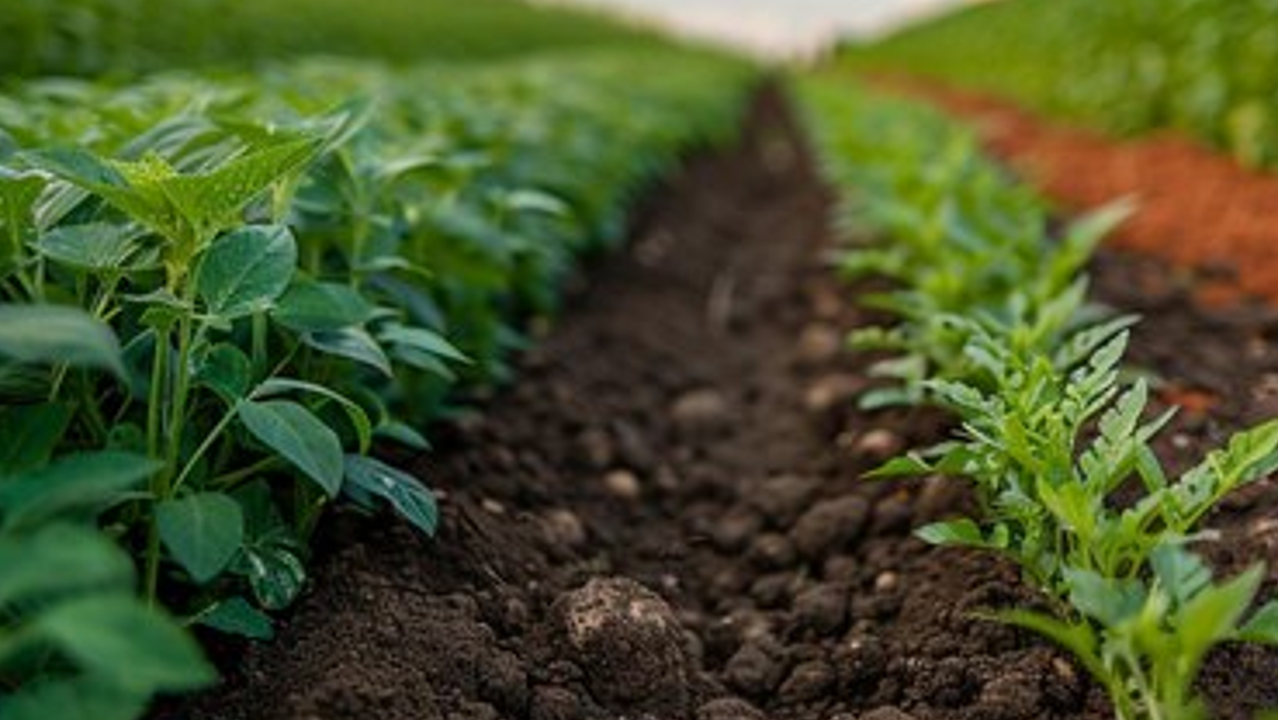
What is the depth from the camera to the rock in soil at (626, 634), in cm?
53.6
